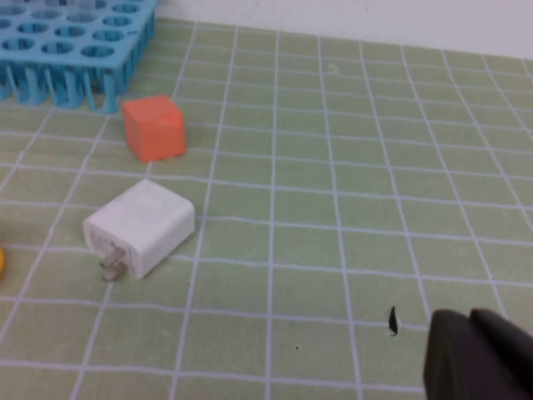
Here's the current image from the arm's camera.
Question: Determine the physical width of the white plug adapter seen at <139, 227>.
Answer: 0.064 m, roughly.

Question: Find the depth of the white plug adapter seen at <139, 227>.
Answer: 0.306 m from the camera.

